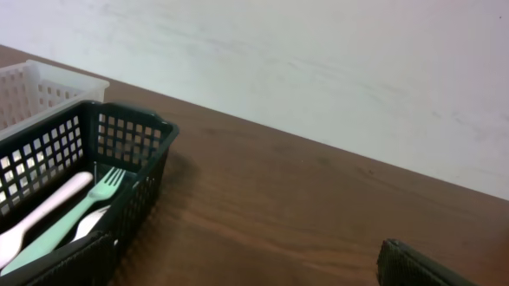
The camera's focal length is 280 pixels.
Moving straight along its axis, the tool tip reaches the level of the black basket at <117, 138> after 0.26 metres.
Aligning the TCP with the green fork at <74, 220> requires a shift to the left.
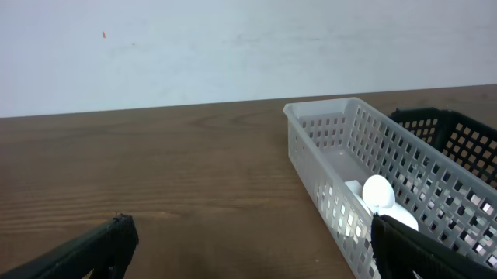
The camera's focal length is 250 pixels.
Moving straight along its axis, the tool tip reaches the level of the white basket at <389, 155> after 0.22 metres.
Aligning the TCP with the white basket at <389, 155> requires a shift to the right.
